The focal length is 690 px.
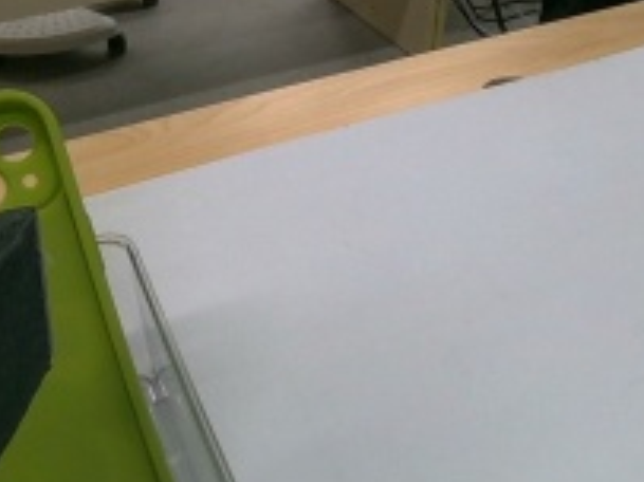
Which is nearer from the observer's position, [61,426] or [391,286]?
[61,426]

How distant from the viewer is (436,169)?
38.5 centimetres

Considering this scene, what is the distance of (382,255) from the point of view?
1.092 ft

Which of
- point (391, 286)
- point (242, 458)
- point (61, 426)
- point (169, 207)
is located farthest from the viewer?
point (169, 207)

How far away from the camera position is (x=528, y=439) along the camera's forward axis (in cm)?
26.0

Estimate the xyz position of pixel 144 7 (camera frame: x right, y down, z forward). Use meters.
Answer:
(-0.552, -0.724, 2.062)

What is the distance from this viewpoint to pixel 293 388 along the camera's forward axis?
0.904 feet

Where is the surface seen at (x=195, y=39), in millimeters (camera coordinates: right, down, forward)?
(-362, -573, 1906)

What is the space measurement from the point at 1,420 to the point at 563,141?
1.253ft

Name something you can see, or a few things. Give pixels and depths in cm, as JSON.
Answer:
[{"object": "case", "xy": [90, 337], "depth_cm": 22.2}]

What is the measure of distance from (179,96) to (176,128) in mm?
1279

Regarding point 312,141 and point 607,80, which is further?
point 607,80

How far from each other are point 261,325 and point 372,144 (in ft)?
0.490

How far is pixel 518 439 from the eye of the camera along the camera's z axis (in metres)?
0.260

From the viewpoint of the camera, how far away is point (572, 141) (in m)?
0.407

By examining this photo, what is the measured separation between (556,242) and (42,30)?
1.698 meters

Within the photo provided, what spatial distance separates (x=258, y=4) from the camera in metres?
2.068

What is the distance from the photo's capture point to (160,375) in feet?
0.908
